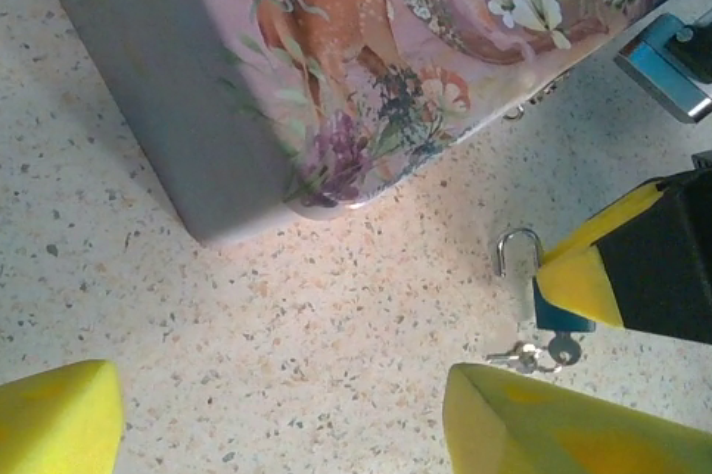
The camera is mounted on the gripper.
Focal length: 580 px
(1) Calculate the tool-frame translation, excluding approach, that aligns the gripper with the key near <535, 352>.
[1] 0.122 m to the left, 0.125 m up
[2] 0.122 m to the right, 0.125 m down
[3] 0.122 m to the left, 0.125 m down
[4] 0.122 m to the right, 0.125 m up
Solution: [2]
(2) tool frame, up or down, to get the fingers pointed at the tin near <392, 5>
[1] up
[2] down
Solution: [1]
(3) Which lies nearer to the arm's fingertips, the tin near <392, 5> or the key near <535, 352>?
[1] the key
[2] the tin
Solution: [2]
